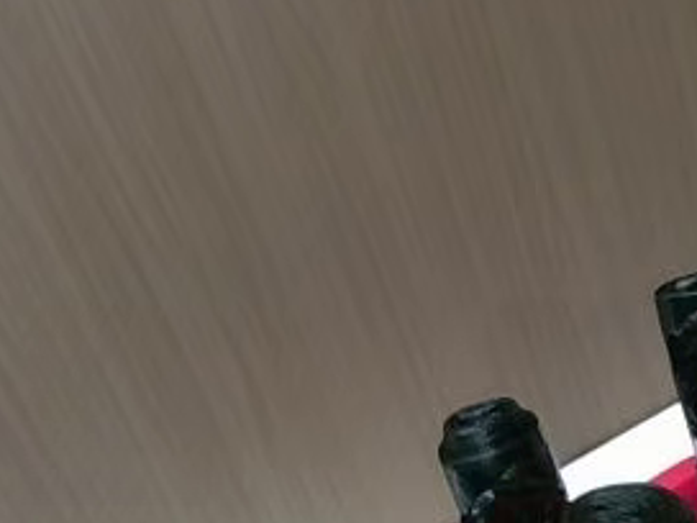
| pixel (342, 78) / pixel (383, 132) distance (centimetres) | 4 |
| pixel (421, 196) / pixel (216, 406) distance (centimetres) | 16 |
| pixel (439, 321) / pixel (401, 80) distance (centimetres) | 14 |
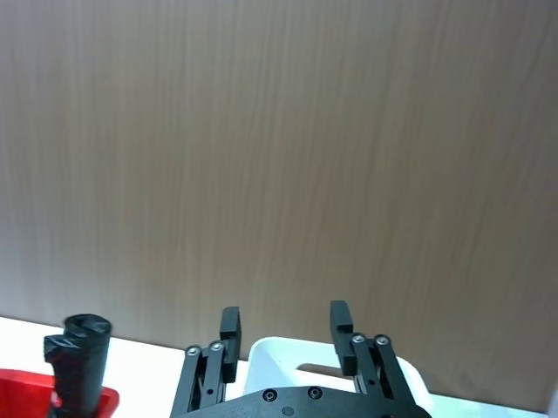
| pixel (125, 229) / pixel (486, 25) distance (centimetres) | 52 |
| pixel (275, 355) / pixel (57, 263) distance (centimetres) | 37 |
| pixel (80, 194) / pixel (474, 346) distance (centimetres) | 61 |
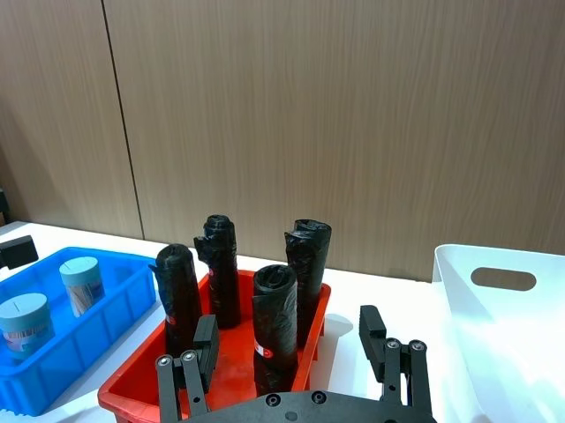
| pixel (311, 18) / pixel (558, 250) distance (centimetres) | 51 |
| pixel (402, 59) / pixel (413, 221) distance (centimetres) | 25 |
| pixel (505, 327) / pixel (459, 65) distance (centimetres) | 37 |
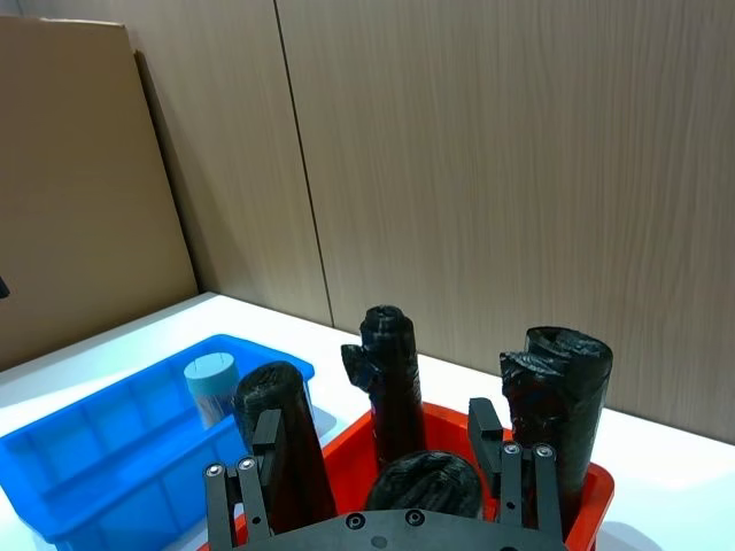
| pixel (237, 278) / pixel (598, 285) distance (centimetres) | 64 |
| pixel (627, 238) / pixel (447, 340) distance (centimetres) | 24 |
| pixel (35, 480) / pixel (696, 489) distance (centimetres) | 56 |
